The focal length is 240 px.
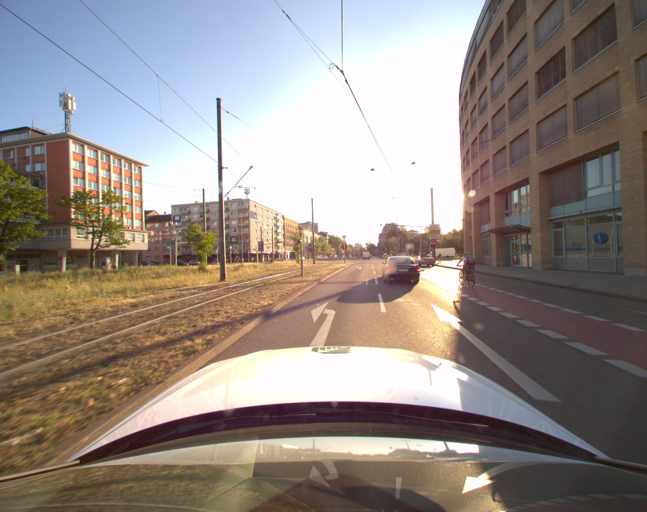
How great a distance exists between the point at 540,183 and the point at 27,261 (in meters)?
72.1

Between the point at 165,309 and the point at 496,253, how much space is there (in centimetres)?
2573

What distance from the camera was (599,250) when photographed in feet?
45.8

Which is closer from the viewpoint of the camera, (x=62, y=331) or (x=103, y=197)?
(x=62, y=331)

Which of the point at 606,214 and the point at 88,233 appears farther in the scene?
the point at 88,233

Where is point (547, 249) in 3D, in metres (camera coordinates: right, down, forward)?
(15.37, -0.33, 16.94)

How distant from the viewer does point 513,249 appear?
2115 cm

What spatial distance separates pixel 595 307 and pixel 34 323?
14570mm

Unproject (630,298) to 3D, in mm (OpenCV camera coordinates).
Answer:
(9827, 1415, 7862)

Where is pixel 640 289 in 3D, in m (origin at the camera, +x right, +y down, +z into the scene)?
(11.06, 1.23, 8.57)

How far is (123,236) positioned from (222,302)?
2178 inches

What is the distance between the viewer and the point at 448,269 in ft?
73.8

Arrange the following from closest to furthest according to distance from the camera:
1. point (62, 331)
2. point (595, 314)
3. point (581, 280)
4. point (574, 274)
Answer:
point (62, 331)
point (595, 314)
point (581, 280)
point (574, 274)

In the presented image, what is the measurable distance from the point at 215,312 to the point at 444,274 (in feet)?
52.1

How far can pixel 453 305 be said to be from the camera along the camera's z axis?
23.5 feet

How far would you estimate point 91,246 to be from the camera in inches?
1544

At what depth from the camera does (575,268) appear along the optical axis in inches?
605

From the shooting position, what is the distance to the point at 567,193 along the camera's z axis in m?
15.7

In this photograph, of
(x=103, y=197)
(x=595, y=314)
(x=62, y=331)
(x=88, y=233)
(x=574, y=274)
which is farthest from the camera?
(x=103, y=197)

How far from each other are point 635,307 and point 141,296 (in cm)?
1636

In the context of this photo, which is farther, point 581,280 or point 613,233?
point 613,233

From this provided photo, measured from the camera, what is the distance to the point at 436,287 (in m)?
10.8

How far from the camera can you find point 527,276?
45.6 ft
